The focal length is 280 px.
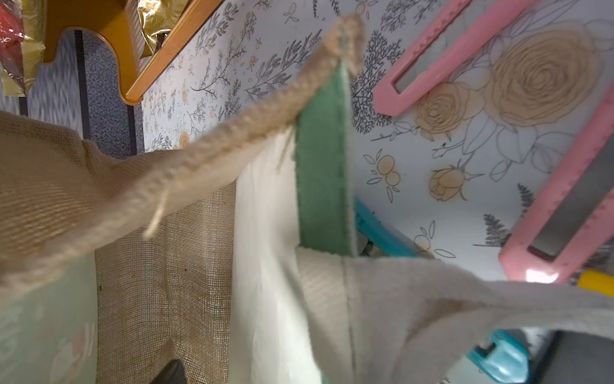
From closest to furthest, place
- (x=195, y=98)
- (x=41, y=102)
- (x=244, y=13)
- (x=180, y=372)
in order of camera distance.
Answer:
(x=180, y=372) < (x=244, y=13) < (x=195, y=98) < (x=41, y=102)

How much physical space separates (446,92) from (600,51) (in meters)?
0.057

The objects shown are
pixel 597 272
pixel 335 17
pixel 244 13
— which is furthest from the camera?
pixel 244 13

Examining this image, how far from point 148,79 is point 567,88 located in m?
0.527

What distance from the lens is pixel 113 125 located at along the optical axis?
0.575 m

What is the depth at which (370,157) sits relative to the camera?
0.199 meters

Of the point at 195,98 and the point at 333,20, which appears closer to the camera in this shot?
the point at 333,20

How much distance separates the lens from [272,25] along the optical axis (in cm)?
26.4

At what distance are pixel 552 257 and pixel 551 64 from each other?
3.15 inches

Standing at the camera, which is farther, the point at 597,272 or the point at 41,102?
the point at 41,102

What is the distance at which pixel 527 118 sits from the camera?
143 mm

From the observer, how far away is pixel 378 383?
61mm

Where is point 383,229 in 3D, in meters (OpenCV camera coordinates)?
(0.047, 0.023, 0.181)

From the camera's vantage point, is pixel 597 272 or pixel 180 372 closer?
pixel 180 372

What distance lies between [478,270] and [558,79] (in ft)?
0.291

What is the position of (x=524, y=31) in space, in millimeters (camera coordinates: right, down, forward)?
(98, -68, 145)

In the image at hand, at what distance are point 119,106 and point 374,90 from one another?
613 millimetres

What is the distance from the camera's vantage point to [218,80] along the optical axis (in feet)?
1.089

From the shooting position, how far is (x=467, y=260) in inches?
6.30

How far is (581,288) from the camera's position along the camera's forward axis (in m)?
0.112

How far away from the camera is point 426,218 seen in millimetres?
174

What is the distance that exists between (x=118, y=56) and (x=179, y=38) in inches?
9.68

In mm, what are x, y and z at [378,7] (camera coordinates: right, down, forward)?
(44, -109, 194)
